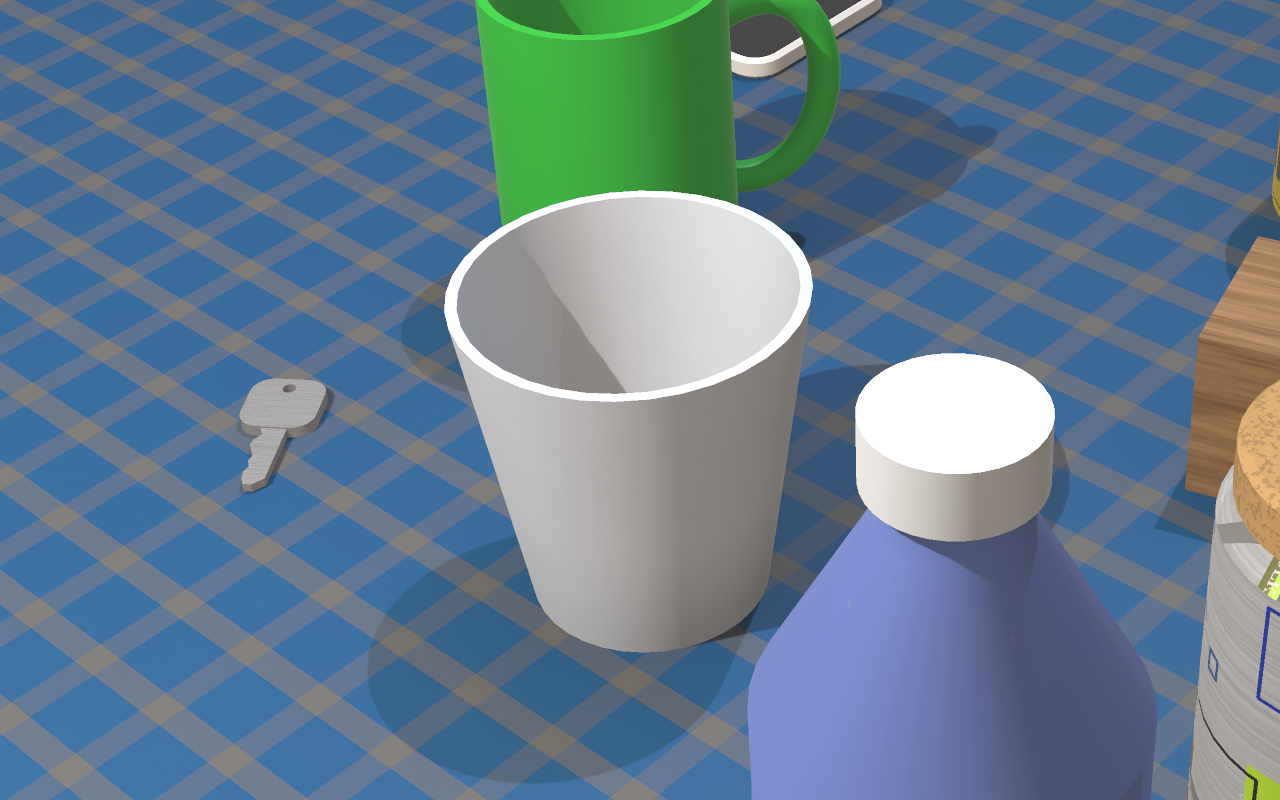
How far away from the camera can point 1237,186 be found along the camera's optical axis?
30.62 inches

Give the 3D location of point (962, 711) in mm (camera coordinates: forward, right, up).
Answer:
(375, 50, -48)

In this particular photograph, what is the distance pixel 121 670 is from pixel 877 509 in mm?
316

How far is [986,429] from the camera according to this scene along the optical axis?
1.198ft

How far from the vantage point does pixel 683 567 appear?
60.2 centimetres

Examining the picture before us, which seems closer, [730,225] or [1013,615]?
[1013,615]

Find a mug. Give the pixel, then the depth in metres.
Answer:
(635, 97), 0.685 metres

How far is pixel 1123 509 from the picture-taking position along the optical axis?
2.151ft

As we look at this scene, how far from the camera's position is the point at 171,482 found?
692 millimetres

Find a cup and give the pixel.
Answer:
[638, 471]

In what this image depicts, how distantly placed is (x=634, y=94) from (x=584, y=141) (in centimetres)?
2.1

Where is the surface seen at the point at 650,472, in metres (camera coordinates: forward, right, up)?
(0.575, 0.002, -0.017)

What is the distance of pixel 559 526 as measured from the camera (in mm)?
597

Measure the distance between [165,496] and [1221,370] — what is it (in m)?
0.292

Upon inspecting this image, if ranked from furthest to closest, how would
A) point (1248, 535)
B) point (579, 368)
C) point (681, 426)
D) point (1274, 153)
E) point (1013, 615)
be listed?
point (1274, 153) → point (579, 368) → point (681, 426) → point (1248, 535) → point (1013, 615)

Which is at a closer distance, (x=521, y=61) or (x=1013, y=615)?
(x=1013, y=615)

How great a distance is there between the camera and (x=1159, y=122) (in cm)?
81.2

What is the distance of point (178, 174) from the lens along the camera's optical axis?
2.713 ft

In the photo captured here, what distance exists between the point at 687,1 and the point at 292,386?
16.5 cm
